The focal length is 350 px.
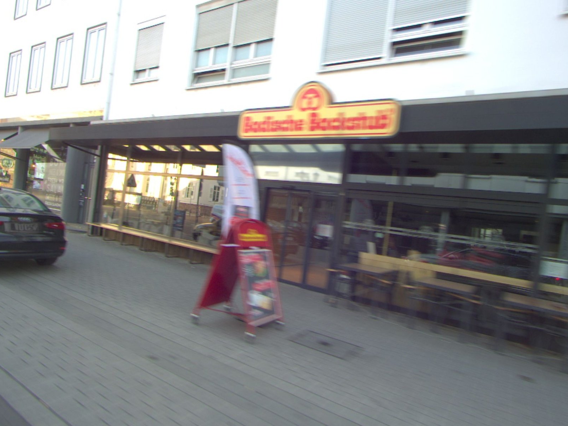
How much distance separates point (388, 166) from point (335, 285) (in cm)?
376

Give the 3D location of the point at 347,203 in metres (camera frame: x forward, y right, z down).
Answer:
(7.14, 1.31, -0.18)

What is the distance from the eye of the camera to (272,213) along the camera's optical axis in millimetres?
9700

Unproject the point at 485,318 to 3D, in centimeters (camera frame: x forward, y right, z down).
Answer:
(628, 370, 186)

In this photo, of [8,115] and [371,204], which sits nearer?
[371,204]

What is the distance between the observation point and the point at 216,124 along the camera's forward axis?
7006mm

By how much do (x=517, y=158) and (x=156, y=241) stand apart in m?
8.73

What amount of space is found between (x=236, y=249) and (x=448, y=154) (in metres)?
4.73

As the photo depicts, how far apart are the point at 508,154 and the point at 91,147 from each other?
11.9 meters

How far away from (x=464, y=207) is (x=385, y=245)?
3865 mm

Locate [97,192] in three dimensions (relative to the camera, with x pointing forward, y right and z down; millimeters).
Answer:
(12087, -6290, -643)

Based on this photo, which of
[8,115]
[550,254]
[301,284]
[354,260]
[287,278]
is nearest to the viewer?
[550,254]

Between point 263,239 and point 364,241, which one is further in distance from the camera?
point 364,241

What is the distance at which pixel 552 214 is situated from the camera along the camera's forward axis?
523 centimetres

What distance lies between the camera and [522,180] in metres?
8.95

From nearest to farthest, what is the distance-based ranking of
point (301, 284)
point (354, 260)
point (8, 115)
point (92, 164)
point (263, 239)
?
point (263, 239) < point (354, 260) < point (301, 284) < point (92, 164) < point (8, 115)

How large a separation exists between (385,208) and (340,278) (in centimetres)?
366

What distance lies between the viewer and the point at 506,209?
5533 mm

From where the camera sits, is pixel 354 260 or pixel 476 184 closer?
pixel 354 260

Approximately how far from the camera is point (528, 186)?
9757mm

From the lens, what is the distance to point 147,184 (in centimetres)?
1355

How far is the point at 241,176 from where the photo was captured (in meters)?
5.40

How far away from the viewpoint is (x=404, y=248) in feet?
30.7
